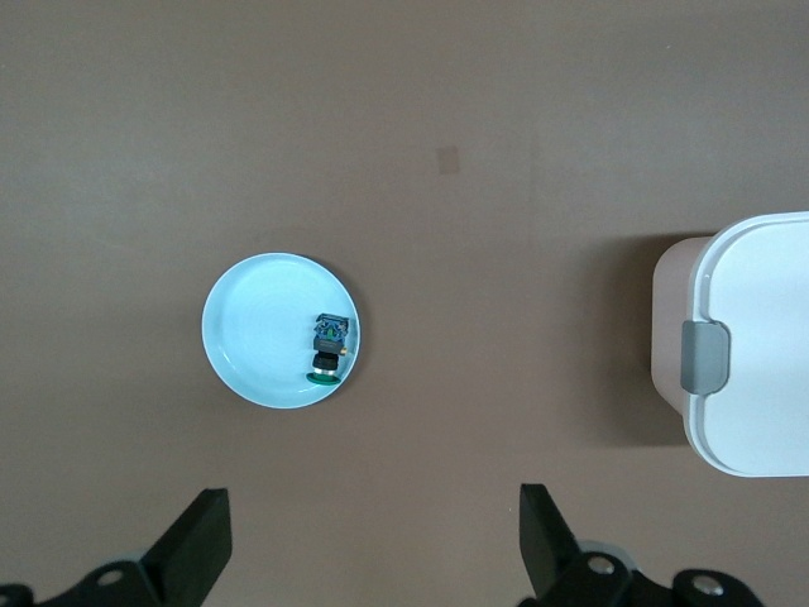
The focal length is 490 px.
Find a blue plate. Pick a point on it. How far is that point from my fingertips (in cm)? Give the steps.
Where the fingertips would meet: at (377, 494), depth ~ 16.4 cm
Blue plate: at (266, 304), depth ~ 57.5 cm
Forward = object depth - fingertip depth = 57.5 - 16.4 = 41.1 cm
Right of the fingertips ~ -15.7 cm
Down from the fingertips ~ -6.8 cm
Distance = sqrt(forward**2 + right**2 + down**2) = sqrt(41.1**2 + (-15.7)**2 + (-6.8)**2) = 44.5 cm
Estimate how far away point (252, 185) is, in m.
0.557
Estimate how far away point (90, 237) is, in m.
0.571
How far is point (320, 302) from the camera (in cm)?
57.3
